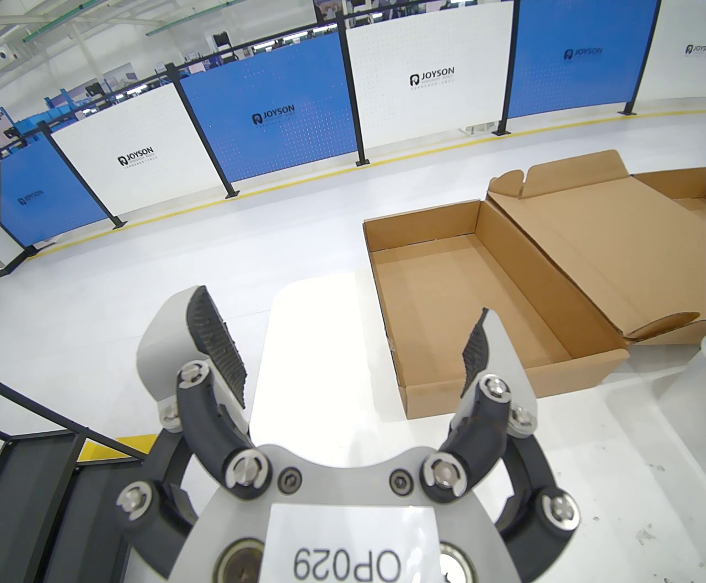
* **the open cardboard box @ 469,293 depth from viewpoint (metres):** 0.390
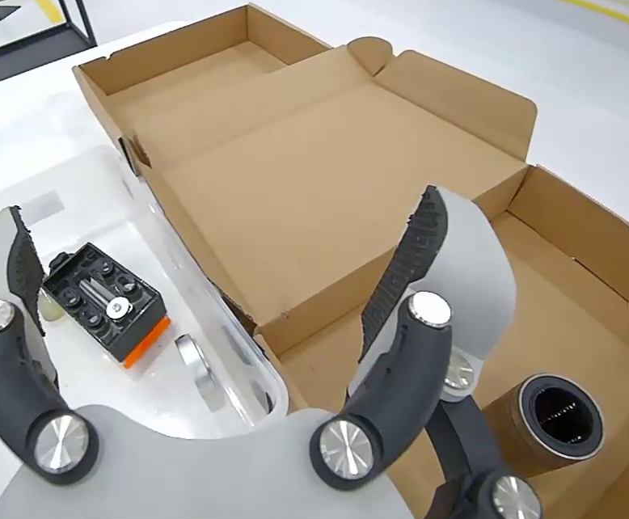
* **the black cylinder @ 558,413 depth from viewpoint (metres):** 0.297
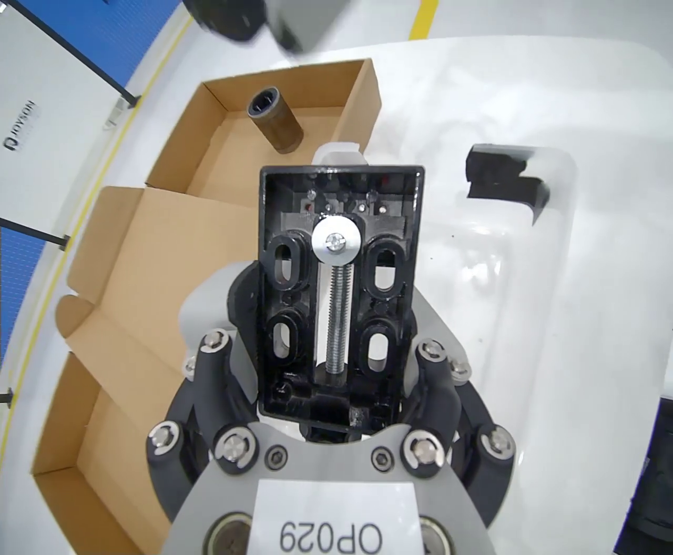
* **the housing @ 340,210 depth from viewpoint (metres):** 0.105
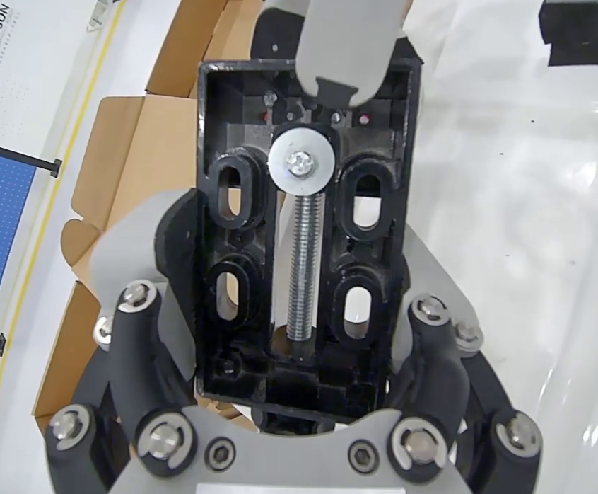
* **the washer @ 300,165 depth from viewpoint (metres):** 0.095
